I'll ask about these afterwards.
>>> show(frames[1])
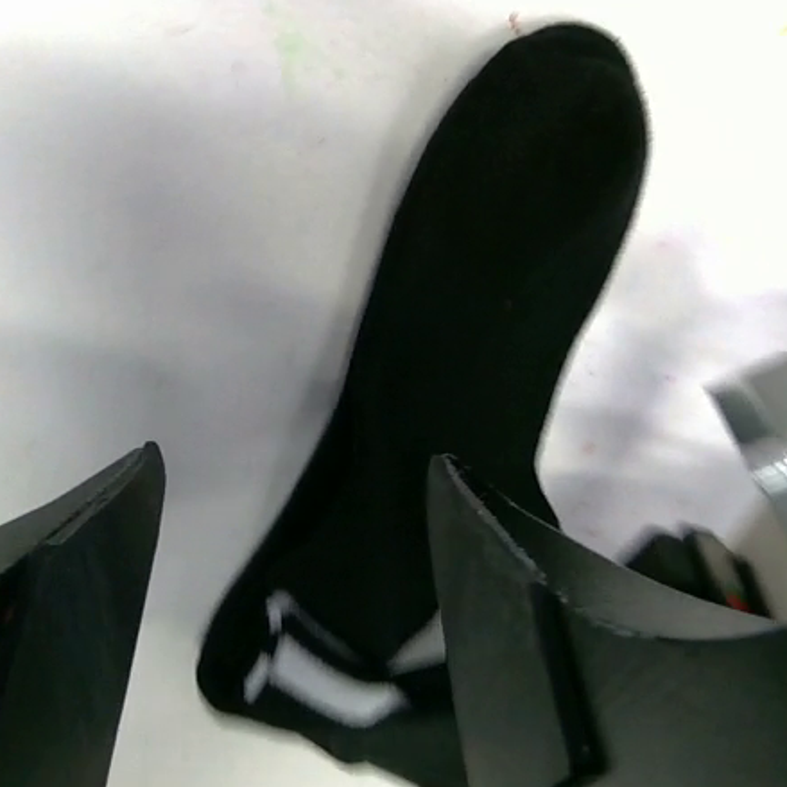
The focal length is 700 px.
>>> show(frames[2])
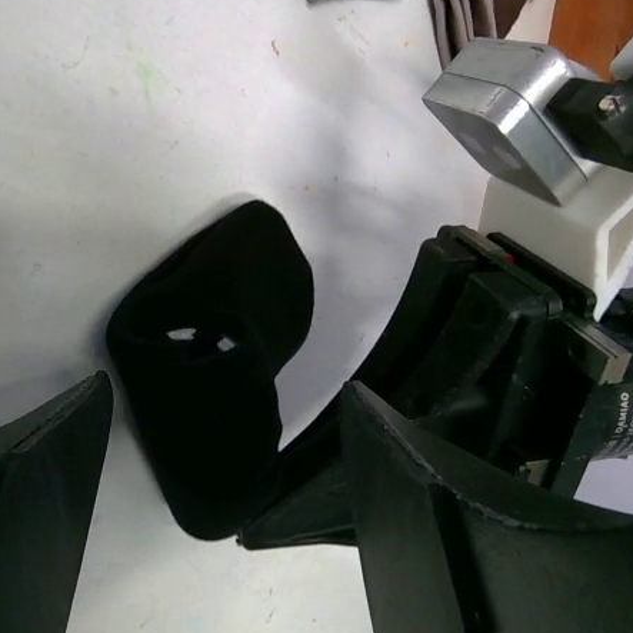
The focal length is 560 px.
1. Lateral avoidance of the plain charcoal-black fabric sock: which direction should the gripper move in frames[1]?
left
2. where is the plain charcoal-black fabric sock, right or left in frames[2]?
left
